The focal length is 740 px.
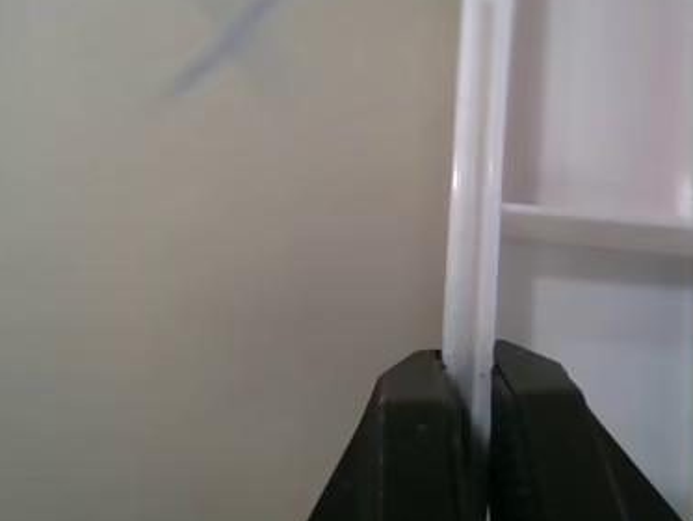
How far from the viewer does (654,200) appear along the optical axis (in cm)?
11.3

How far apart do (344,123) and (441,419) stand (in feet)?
0.194

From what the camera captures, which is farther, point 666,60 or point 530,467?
point 666,60

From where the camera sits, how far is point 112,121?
119 millimetres

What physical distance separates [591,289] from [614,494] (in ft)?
0.173

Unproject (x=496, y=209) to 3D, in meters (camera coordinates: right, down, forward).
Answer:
(0.021, -0.007, 0.100)

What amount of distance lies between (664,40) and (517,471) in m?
0.082

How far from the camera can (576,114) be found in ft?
0.376

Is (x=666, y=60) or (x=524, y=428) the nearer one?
(x=524, y=428)

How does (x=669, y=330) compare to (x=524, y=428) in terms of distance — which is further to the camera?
(x=669, y=330)

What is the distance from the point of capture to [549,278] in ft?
0.366

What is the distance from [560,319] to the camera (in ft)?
0.362

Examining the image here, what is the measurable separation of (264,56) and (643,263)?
0.224 feet

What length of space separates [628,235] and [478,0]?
1.67 inches

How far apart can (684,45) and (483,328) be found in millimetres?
64

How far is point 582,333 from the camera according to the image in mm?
110

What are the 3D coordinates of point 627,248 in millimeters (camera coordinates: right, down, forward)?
(44, -2, 112)

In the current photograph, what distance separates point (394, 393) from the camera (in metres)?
0.075

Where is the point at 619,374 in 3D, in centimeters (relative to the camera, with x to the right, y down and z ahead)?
(4.2, 1.8, 10.9)

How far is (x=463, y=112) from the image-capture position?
0.361ft

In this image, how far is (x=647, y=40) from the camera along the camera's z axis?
11.6 centimetres
